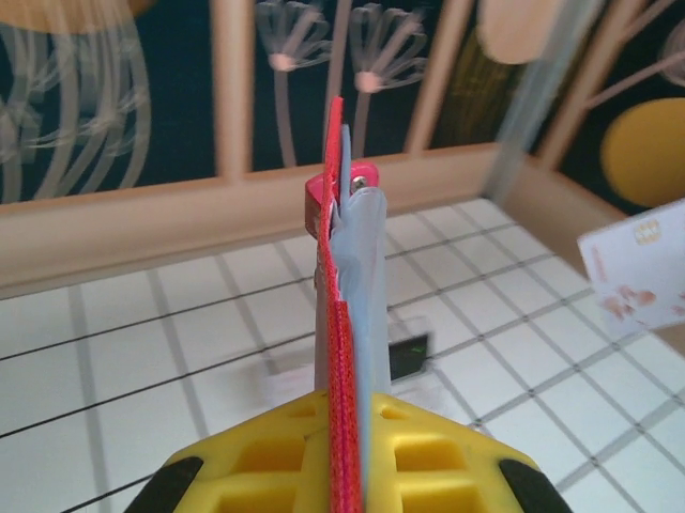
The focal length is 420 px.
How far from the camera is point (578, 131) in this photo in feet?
2.605

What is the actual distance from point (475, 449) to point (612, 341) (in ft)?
2.384

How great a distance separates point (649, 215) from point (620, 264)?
0.091 ft

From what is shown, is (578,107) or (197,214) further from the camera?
(578,107)

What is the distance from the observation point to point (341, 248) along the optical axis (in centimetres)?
9.6

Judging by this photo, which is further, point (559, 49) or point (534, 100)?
point (534, 100)

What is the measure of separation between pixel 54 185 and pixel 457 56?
634mm

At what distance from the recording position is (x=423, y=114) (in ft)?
2.466

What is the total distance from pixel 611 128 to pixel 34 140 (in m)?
0.879

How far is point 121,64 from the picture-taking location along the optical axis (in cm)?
48.0

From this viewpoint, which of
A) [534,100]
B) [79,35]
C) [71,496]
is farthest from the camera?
[534,100]

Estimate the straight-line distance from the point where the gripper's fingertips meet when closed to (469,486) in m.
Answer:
0.038

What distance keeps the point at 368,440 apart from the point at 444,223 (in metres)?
0.800

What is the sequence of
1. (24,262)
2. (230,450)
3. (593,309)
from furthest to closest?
(593,309) > (24,262) > (230,450)

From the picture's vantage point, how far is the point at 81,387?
0.471 meters

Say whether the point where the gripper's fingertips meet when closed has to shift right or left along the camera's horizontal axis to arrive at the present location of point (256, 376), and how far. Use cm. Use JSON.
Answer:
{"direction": "left", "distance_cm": 10.4}

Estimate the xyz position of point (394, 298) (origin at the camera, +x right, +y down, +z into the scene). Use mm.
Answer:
(83, 62, 656)

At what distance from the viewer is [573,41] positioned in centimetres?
75.7

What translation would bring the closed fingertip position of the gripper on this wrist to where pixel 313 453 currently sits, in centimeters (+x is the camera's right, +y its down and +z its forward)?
(-0.6, -0.3, -2.7)

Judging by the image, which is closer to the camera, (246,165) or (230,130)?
(230,130)

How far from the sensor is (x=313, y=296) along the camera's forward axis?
0.632 meters

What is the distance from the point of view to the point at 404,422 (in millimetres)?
76

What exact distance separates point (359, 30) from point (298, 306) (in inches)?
15.78

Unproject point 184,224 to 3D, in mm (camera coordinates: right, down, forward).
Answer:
(-242, -53, 656)

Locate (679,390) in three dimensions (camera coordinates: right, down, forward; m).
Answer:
(0.489, 0.190, 0.605)

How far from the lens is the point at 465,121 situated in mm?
814

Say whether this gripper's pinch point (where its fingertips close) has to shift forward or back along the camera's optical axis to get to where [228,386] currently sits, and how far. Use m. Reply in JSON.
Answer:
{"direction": "forward", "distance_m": 0.407}
